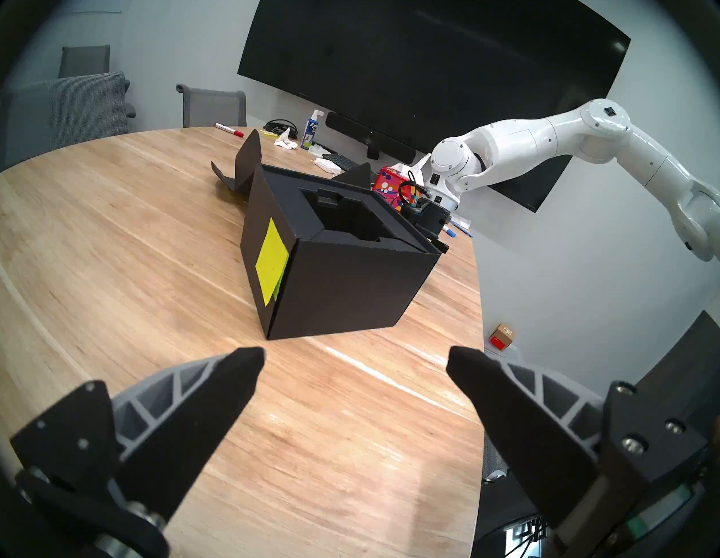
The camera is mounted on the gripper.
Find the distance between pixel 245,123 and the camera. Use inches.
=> That's 51.9 in.
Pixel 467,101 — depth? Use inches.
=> Roughly 42.7 in from the viewpoint.
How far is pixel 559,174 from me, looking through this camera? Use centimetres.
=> About 109.2 cm from the camera.
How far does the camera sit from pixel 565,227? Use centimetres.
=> The depth is 129.0 cm.
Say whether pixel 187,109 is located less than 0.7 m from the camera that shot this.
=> Nope
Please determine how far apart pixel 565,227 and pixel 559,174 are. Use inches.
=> 12.8 in or so.
